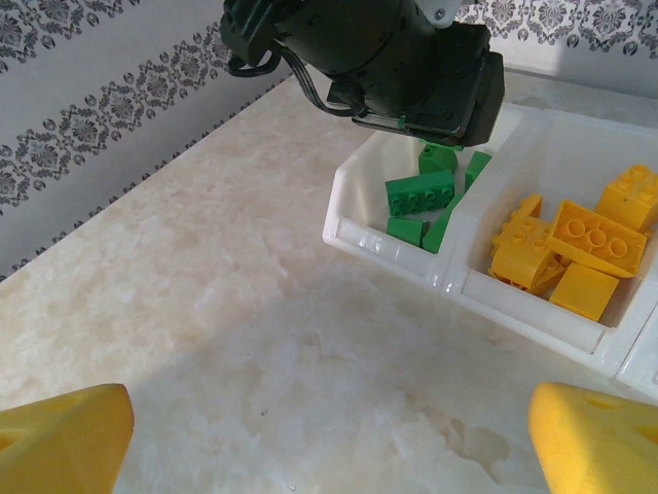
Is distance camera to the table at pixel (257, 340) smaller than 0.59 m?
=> yes
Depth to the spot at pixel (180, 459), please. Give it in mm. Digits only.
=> 303
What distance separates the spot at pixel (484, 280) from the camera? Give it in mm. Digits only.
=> 290
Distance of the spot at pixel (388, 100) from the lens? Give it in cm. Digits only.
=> 22.3
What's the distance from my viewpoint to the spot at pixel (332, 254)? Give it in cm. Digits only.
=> 39.9
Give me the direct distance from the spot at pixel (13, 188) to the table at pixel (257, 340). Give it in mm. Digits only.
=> 407
